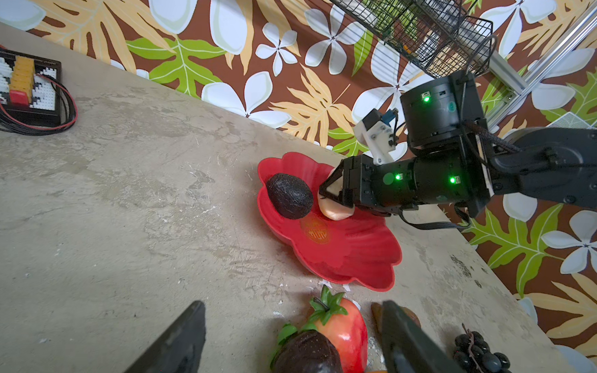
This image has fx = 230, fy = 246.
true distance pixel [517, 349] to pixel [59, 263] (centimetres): 68.5
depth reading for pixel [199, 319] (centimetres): 8.9
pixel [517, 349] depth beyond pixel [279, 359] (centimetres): 24.3
